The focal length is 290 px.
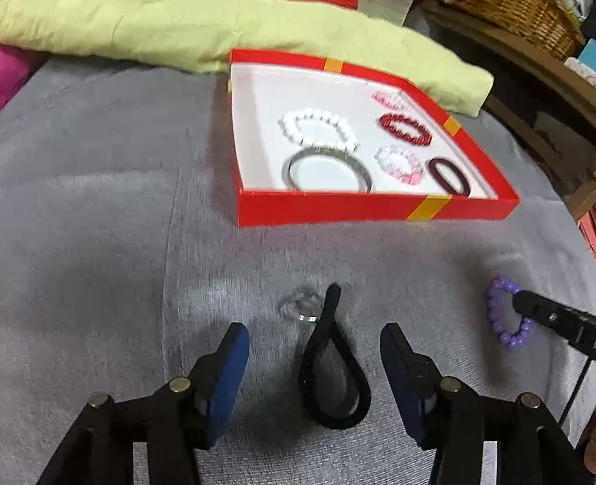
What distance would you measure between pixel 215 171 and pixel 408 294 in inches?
6.07

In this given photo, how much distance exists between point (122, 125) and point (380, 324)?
0.857 ft

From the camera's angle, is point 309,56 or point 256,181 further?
point 309,56

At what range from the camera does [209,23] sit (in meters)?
0.26

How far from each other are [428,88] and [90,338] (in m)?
0.52

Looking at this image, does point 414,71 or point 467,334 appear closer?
point 467,334

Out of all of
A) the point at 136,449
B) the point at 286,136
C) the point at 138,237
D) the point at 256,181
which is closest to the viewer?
the point at 136,449

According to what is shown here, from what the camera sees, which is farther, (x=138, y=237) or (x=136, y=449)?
(x=138, y=237)

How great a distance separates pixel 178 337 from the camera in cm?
12.1

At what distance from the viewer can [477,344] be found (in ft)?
0.49

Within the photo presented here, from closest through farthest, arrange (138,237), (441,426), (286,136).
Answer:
1. (441,426)
2. (138,237)
3. (286,136)

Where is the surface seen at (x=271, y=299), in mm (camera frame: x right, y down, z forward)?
(-14, 29, 144)

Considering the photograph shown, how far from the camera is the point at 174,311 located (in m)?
0.13

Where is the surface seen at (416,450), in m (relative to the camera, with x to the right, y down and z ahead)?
(0.058, 0.103, 0.106)

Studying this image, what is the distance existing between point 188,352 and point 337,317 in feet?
0.25

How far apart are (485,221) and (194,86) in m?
0.34

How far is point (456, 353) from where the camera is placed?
5.63 inches

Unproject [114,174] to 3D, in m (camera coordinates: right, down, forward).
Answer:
(-0.132, -0.050, 0.173)

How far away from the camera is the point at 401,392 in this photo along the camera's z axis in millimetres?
80

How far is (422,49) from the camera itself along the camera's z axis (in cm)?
39.0

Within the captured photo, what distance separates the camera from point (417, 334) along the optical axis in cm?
14.6

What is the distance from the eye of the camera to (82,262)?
129 millimetres

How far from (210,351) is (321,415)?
2.28 inches
